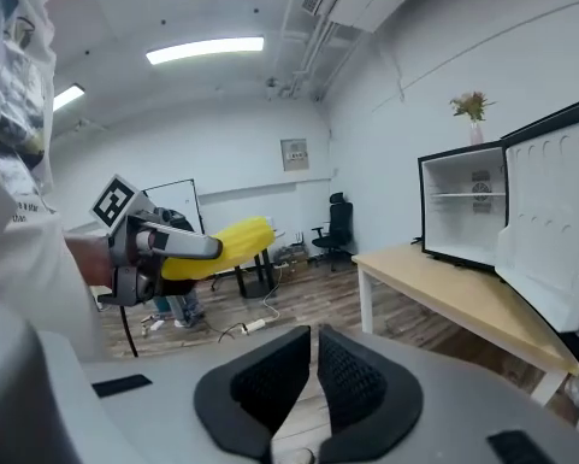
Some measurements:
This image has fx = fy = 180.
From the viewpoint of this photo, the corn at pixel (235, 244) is 22 cm away.
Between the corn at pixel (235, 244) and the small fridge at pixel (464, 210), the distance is 101 cm.
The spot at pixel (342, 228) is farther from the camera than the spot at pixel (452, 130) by 178 cm.
